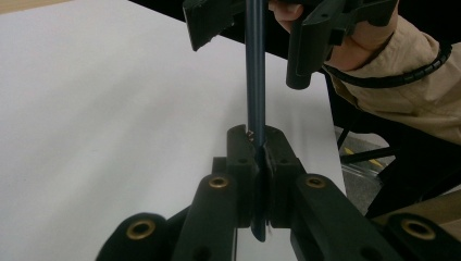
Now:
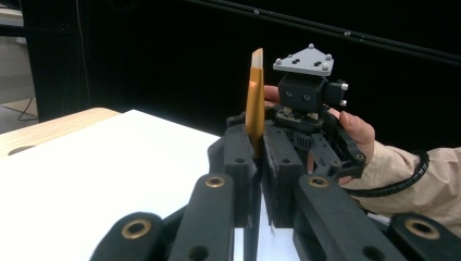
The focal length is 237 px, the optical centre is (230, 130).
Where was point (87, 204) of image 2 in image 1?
[60, 83]
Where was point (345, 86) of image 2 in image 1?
out of view
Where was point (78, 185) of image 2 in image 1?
[47, 63]
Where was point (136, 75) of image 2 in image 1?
out of view
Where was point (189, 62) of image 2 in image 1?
out of view
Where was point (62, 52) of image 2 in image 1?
out of view
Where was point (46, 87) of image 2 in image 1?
out of view
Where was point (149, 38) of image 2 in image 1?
out of view
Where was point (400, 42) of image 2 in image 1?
out of view
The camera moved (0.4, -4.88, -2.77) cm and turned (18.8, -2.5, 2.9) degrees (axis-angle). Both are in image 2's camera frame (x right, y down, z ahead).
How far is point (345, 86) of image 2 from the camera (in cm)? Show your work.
Same point in image 1: out of view, so can't triangulate
Depth by eye ≈ 21.3 cm
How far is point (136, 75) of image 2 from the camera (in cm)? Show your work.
Same point in image 1: out of view, so can't triangulate
Depth by eye ≈ 136.4 cm
